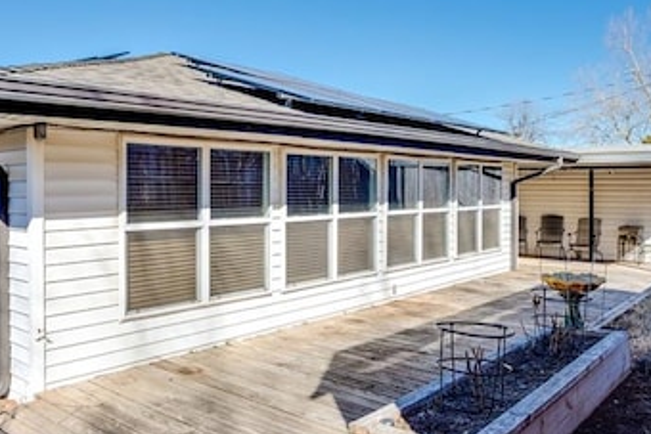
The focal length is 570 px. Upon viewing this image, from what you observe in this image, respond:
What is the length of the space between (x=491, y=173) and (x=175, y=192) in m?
6.55

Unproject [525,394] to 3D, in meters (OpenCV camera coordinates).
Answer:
(1.16, 1.05, 3.51)

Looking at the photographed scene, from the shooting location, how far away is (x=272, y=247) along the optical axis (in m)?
5.72

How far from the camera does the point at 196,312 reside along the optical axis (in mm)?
4977

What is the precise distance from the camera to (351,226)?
675 cm

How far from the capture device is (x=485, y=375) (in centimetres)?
380

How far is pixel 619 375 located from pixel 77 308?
13.6 ft

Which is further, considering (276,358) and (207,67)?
(207,67)

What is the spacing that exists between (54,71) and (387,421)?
372 centimetres

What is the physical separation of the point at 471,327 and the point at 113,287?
11.9 ft

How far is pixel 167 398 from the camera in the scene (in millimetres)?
3934

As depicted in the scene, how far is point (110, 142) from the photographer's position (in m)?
4.26

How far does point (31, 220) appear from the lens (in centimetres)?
378

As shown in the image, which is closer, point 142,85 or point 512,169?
point 142,85

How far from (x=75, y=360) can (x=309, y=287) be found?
270 centimetres

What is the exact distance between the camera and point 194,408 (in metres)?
3.78

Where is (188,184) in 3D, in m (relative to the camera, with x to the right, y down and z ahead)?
(-1.19, -0.28, 4.83)

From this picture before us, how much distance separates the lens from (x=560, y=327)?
15.2ft

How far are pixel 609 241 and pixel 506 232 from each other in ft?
13.2

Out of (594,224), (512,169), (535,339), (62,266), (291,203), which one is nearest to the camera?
(62,266)

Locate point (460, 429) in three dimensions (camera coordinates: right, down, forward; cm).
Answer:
(67, 108, 299)

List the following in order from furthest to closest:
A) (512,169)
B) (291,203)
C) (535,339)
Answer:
(512,169) > (291,203) > (535,339)

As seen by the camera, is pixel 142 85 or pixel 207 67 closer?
pixel 142 85
